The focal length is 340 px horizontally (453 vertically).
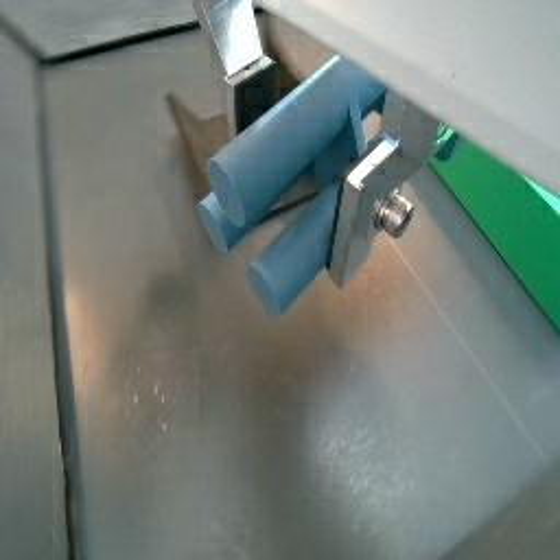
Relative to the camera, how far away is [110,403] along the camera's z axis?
0.692ft

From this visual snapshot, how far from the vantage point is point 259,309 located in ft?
0.80

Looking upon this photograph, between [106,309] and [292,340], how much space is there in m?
0.13

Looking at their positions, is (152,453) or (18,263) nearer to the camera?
(152,453)

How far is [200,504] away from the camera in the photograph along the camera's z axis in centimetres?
18.5

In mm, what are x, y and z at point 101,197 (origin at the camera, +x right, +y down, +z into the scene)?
(-151, -56, 299)

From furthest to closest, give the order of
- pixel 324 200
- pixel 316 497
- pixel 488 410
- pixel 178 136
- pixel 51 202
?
pixel 178 136
pixel 51 202
pixel 488 410
pixel 316 497
pixel 324 200

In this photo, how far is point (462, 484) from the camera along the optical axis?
0.19 metres

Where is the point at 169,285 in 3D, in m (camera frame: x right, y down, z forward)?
(-0.077, 0.002, 0.254)

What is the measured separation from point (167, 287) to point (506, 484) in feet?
0.77

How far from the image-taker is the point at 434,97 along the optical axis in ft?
0.21

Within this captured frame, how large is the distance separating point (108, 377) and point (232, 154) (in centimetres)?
16.2

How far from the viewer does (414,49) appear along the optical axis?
6.3cm

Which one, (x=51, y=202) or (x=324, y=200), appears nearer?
(x=324, y=200)

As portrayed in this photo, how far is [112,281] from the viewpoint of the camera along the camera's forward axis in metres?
0.26

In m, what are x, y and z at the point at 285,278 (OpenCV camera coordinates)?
(0.004, -0.001, 0.120)

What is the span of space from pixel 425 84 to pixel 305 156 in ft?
0.20

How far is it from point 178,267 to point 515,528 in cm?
23.5

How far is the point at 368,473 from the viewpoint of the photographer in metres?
0.19

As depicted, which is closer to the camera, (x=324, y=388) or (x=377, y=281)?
(x=324, y=388)

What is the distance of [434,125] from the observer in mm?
96

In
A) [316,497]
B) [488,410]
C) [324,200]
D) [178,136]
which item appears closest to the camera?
[324,200]

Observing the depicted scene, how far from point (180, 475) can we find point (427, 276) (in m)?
0.20
